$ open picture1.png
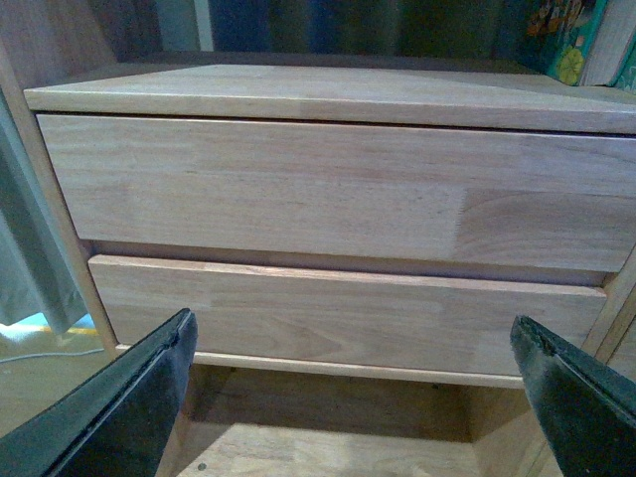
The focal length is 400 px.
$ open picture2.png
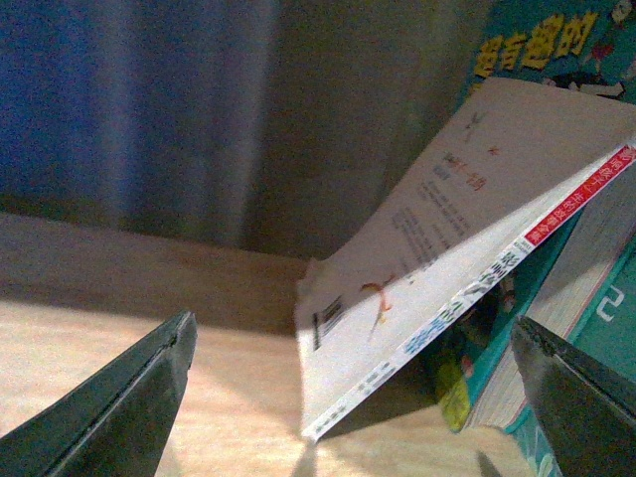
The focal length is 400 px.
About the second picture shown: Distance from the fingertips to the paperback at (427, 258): 113 millimeters.
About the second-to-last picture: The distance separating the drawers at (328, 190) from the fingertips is 270 millimeters.
